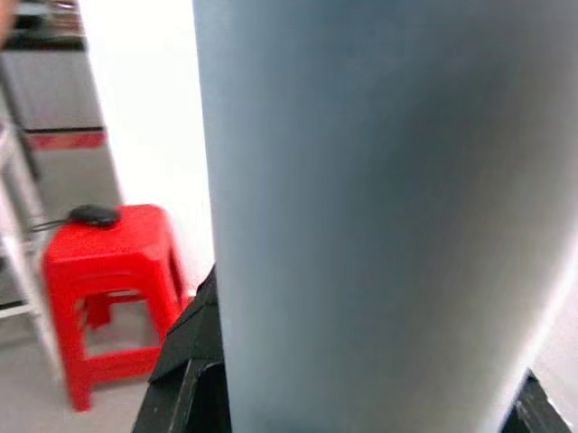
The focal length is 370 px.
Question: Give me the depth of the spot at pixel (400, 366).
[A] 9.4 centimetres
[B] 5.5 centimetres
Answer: B

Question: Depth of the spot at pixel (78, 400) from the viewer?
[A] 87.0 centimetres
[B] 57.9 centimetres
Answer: A

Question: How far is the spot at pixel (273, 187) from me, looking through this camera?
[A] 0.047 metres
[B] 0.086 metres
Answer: A

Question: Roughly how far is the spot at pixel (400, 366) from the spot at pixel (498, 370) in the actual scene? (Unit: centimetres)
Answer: 1.7 centimetres

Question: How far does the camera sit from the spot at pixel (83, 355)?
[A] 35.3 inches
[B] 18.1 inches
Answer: A

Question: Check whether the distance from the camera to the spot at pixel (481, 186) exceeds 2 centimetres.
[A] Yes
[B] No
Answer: A

